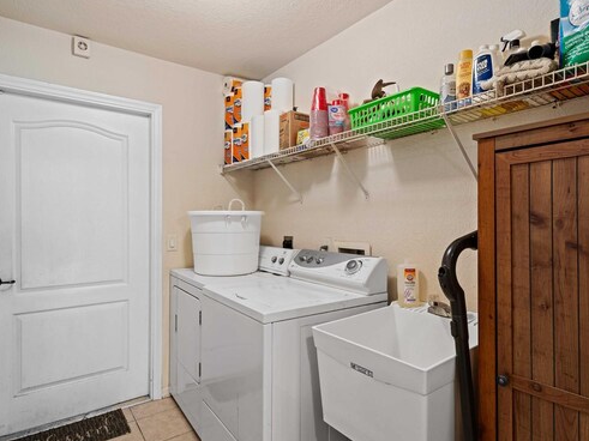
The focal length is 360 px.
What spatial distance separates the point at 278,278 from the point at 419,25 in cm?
153

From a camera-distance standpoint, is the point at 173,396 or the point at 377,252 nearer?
the point at 377,252

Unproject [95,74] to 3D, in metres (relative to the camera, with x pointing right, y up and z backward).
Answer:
(-1.29, 0.94, -2.33)

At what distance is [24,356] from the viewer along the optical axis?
2.16 meters

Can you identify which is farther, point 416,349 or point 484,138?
point 416,349

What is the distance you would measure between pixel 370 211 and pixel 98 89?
1907 millimetres

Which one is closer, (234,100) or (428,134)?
(428,134)

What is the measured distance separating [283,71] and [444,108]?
1.64m

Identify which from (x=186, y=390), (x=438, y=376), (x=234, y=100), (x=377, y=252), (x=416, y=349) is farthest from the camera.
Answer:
(x=234, y=100)

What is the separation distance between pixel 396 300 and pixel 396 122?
863 millimetres

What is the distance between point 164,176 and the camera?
8.47ft

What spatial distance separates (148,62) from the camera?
2.53 m

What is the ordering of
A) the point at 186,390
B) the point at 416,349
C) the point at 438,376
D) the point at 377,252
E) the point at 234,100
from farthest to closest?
the point at 234,100 > the point at 186,390 > the point at 377,252 > the point at 416,349 > the point at 438,376

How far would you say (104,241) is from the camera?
240 centimetres

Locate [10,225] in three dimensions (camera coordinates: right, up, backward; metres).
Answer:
(-1.66, -0.03, -2.12)

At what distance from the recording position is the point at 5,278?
2113 mm

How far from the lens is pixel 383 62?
1.88 m

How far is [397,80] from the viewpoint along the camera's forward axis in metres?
1.79

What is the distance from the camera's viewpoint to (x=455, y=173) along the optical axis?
154cm

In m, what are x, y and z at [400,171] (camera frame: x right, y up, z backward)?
(0.53, 0.24, -1.77)

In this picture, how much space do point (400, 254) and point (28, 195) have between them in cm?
217

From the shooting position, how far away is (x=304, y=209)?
2.41 meters

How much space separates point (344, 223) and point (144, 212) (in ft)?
4.69
